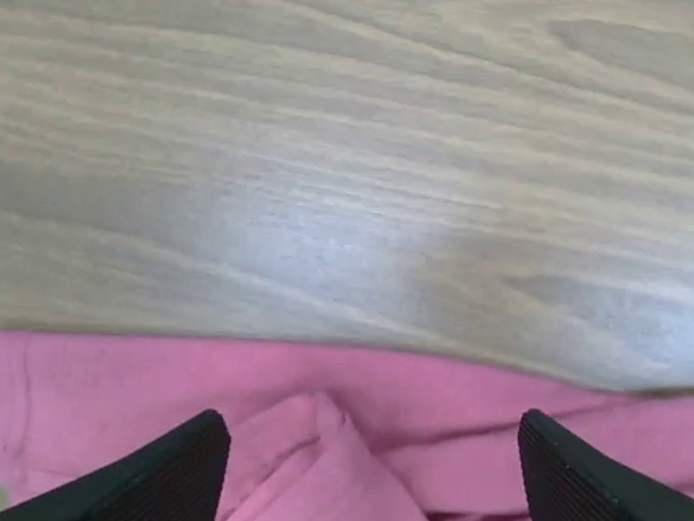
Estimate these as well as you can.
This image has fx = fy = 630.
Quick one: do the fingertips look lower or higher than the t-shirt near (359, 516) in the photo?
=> higher
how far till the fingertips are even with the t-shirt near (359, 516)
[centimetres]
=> 1.9 centimeters
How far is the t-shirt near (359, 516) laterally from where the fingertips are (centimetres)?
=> 0.8 centimeters to the left
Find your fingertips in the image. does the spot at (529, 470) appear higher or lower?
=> lower
